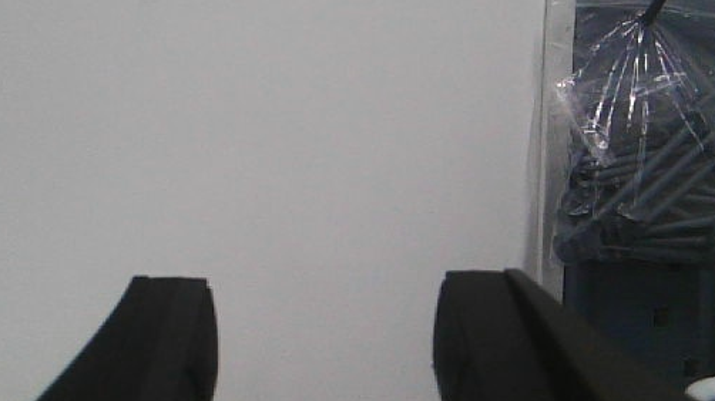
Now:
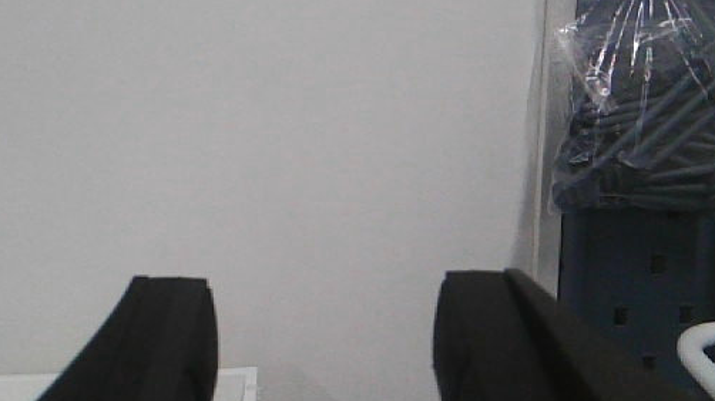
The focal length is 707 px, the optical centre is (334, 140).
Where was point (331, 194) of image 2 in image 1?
[333, 245]
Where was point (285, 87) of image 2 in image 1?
[289, 139]
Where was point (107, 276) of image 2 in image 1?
hidden
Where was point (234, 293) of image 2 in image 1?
[236, 345]
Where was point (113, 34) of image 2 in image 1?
[121, 88]
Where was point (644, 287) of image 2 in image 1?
[648, 341]
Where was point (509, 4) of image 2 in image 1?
[507, 59]
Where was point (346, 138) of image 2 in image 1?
[349, 189]
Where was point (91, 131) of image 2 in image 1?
[98, 182]
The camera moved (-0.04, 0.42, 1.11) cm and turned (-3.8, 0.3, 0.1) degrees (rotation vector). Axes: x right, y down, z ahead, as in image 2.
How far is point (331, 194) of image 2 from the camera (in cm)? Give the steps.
Match in image 1: (333, 245)
Lens distortion: small
With the camera's turn undone = (333, 245) rotated by (3.8, -0.3, -0.1) degrees = (329, 197)
Shift in y = 197 - 194 = 3 px, too small to triangulate
Estimated depth ≈ 74.0 cm
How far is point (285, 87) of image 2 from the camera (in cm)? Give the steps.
Match in image 1: (289, 139)
Lens distortion: small
With the camera's turn undone = (289, 139) rotated by (3.8, -0.3, -0.1) degrees = (285, 92)
Shift in y = 92 - 87 = 5 px, too small to triangulate
Estimated depth ≈ 71.6 cm
